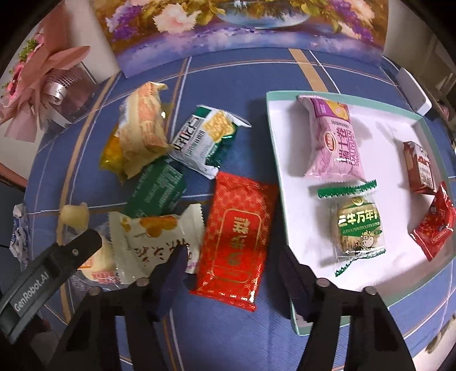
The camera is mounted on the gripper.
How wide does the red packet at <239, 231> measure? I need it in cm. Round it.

5

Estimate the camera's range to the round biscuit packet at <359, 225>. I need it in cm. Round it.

12

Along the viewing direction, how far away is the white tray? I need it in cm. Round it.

16

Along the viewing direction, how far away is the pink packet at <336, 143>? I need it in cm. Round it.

13

